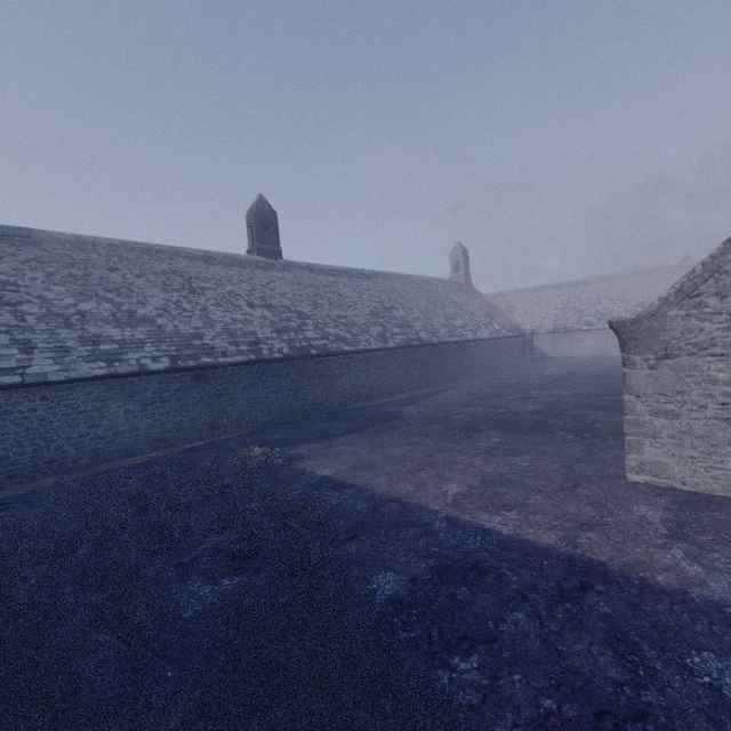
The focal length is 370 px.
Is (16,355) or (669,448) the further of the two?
(16,355)

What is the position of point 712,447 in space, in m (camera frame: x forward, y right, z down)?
(6.58, 6.24, 1.47)

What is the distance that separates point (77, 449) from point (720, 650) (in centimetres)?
1460

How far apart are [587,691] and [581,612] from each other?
1019mm

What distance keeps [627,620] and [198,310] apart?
16738 millimetres

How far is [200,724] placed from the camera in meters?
2.94

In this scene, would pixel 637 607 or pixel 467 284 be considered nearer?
pixel 637 607

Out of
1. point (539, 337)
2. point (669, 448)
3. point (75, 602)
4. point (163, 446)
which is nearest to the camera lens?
point (75, 602)

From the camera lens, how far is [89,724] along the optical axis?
9.41ft

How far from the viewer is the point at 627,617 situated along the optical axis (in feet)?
13.2

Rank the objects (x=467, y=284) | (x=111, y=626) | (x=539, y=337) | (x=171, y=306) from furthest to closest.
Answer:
(x=539, y=337) > (x=467, y=284) > (x=171, y=306) > (x=111, y=626)

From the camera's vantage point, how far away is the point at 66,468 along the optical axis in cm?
1113

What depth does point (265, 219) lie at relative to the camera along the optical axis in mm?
23172

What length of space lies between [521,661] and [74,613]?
15.8 feet

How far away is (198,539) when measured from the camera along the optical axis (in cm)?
646

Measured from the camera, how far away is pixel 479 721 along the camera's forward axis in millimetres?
3057

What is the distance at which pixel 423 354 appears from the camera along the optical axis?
23750 millimetres

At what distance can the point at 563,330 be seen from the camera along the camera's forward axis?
135ft

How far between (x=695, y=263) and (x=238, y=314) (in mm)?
45530

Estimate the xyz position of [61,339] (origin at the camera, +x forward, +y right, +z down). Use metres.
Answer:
(11.95, -9.95, -0.84)

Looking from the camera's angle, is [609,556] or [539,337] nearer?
[609,556]

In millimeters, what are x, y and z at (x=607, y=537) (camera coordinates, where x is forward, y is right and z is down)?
(5551, 3669, 2611)

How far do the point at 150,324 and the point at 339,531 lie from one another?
12.0 m
